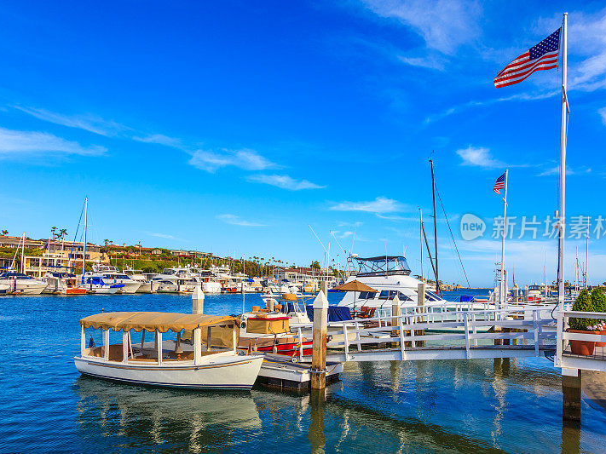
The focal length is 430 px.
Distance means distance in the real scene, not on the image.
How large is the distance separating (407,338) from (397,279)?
23.1m

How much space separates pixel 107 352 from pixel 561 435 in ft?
55.9

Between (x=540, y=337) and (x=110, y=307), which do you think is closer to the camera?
(x=540, y=337)

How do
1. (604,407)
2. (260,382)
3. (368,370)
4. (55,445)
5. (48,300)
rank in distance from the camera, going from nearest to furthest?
(55,445), (604,407), (260,382), (368,370), (48,300)

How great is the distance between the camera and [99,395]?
17.2 meters

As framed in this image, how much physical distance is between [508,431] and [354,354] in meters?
5.92

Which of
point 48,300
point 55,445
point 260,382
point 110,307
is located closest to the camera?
point 55,445

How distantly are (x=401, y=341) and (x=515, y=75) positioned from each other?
1095 cm

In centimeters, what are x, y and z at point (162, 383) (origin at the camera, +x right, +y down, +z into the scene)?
(-564, 631, 1743)

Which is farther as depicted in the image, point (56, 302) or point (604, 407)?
point (56, 302)

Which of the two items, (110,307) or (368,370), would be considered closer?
(368,370)

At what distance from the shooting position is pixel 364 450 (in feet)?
39.6

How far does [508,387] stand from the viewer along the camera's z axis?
18.2 m

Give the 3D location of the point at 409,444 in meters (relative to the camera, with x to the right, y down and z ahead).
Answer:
(3.07, 6.27, 12.41)

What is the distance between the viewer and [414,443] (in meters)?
12.5

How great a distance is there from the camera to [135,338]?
3455 centimetres

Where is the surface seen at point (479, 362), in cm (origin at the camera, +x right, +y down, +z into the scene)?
(954, 734, 2322)

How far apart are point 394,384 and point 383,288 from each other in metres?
18.5

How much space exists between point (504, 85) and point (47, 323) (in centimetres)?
4273

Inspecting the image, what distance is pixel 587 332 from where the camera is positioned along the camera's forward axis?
11090mm

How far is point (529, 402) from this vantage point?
630 inches

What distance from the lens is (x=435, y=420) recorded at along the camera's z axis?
14299 millimetres

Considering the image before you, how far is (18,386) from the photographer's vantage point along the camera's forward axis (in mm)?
18499
